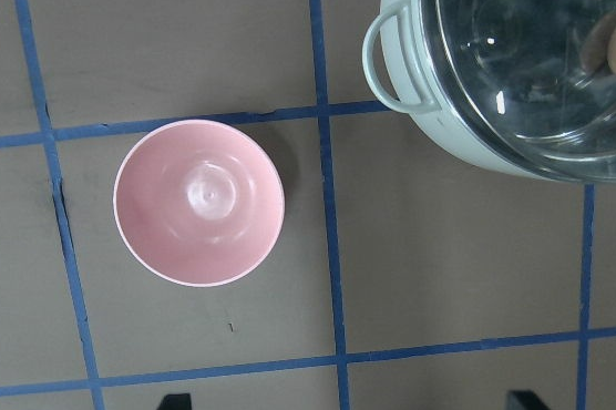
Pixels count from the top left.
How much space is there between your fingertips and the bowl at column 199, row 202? roughly 12.5in
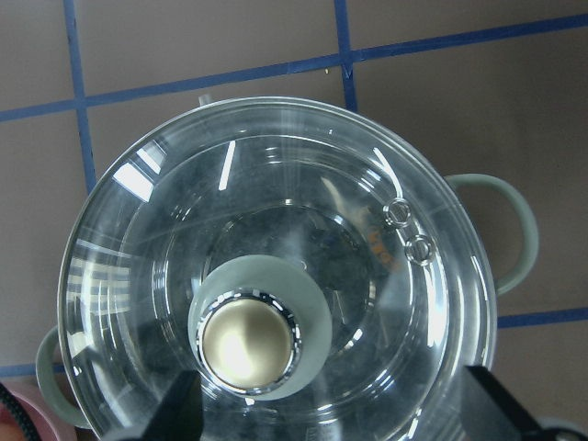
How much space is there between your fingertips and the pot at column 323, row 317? roughly 1.8in
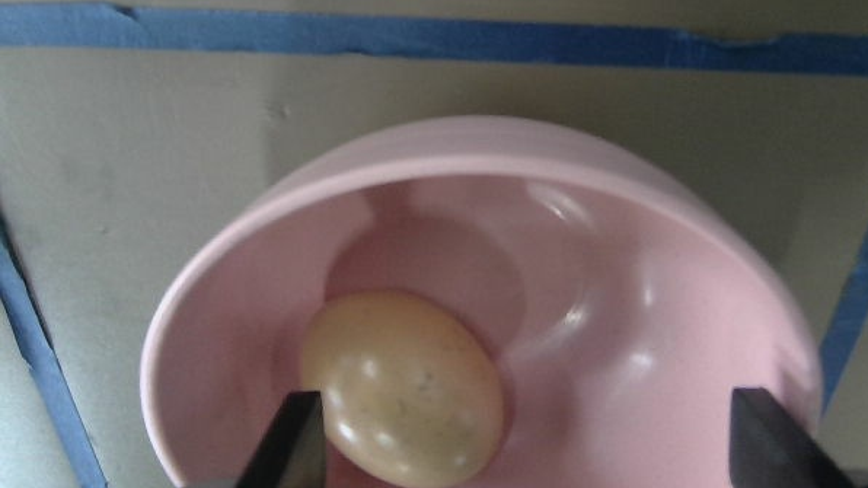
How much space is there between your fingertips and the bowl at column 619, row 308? roughly 1.4in
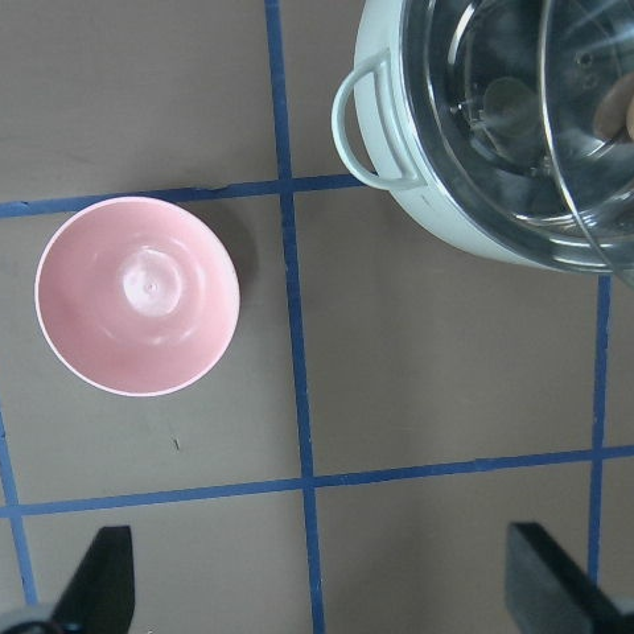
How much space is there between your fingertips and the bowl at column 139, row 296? roughly 12.5in
